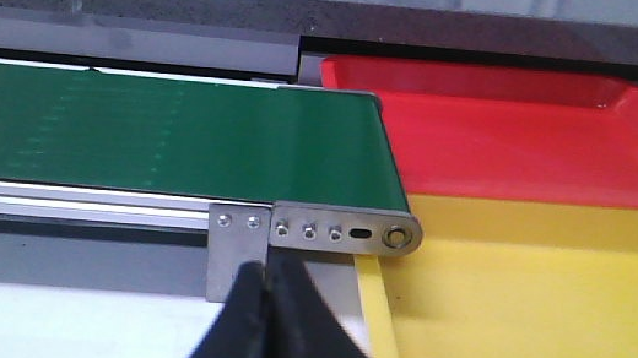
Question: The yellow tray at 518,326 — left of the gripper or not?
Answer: nope

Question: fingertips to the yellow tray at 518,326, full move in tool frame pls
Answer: 14.3 cm to the right; 14.9 cm down; 18.7 cm forward

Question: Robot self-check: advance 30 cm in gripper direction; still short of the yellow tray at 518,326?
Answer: nope

